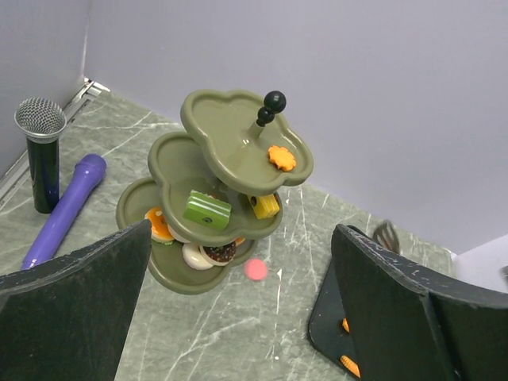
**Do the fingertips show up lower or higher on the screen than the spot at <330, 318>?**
higher

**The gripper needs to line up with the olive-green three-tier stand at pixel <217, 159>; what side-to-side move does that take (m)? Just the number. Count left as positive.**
0.039

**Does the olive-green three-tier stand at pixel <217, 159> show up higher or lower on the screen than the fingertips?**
higher

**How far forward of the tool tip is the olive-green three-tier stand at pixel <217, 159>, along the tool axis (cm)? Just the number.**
18.8

